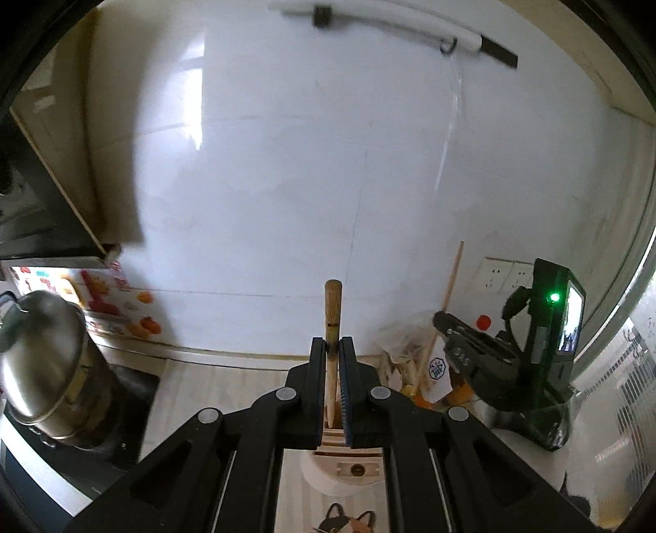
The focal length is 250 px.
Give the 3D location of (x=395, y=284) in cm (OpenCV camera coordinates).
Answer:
(11.6, 1.1, 43.2)

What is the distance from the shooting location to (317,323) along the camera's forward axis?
48.2 centimetres

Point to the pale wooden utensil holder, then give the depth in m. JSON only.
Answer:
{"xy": [349, 468], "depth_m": 0.244}

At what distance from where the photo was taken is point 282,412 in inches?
2.83

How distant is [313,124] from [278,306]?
0.311m

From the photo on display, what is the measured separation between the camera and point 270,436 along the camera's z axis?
0.059m

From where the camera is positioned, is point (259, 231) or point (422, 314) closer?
point (259, 231)

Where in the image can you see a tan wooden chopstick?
(332, 312)

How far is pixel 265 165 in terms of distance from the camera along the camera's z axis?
291 millimetres

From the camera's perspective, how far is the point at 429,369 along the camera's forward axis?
434 mm

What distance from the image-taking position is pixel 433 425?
67mm

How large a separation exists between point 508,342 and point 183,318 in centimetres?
54.7

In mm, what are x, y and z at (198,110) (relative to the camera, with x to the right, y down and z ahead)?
(-164, -210, 230)

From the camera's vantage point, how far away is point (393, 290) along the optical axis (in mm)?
440

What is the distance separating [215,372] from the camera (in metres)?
0.523

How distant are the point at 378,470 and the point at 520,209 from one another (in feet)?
1.545

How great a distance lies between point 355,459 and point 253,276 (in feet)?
1.035

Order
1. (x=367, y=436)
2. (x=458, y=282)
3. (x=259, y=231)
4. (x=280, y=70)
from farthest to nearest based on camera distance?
(x=458, y=282)
(x=259, y=231)
(x=280, y=70)
(x=367, y=436)

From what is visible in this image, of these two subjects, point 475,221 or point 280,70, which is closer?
point 280,70
